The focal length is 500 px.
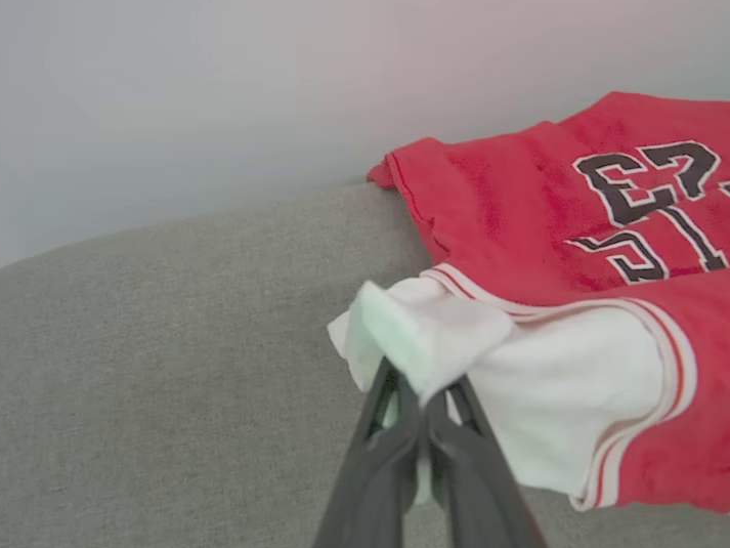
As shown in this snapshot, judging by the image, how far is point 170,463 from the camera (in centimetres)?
24.5

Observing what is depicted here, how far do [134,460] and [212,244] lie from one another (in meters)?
0.130

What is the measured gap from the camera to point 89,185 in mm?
427

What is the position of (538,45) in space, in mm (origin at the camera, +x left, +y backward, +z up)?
(-130, -377, 172)

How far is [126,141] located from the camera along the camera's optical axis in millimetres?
399

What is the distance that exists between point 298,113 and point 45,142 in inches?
7.21

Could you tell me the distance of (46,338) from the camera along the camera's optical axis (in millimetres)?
296

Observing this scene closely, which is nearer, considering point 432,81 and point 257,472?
point 257,472

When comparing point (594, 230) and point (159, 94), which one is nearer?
point (594, 230)

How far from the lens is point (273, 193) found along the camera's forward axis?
0.458 metres

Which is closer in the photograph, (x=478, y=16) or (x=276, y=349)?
(x=276, y=349)

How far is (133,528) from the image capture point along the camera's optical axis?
9.11 inches

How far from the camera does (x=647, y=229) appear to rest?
9.86 inches

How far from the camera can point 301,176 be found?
0.449m

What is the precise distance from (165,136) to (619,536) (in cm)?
39.3

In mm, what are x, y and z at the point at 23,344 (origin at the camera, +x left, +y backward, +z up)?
(190, -297, -40)

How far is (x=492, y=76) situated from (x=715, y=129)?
0.165 meters
